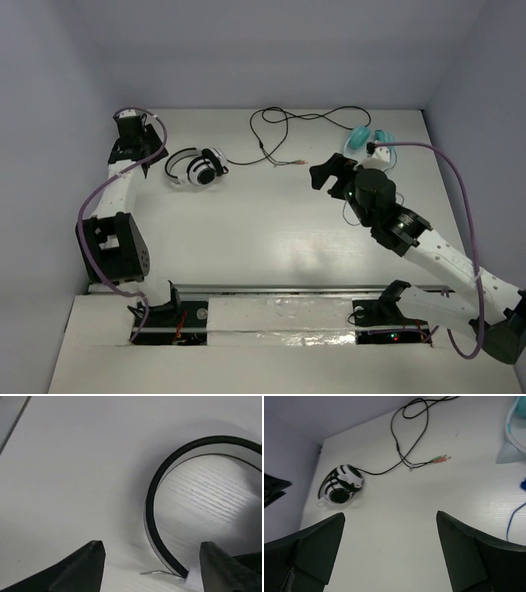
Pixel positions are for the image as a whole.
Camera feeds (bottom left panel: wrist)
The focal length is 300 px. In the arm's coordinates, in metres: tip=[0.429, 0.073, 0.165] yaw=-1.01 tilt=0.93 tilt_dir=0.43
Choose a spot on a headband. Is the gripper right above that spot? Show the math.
Headband: pixel (222, 441)
Going straight down, the gripper lands at: (129, 534)
Gap right in the image ≈ 0.084 m
Gap up in the image ≈ 0.087 m
Image right, in the arm's axes = (cos(yaw), sin(yaw)) = (cos(-1.01), sin(-1.01)) = (0.532, -0.847)
Image up, in the arm's axes = (-sin(yaw), cos(yaw)) = (0.847, 0.532)
Move = gap right × image right + gap up × image up = 0.084 × (0.532, -0.847) + 0.087 × (0.847, 0.532) = (0.118, -0.025) m
Target = tip + move = (0.429, 0.073) + (0.118, -0.025) = (0.547, 0.048) m
Length of the move = √(0.118² + (-0.025)²) = 0.121 m
Lined up (within 0.02 m)? 0.121 ≥ 0.02, so no
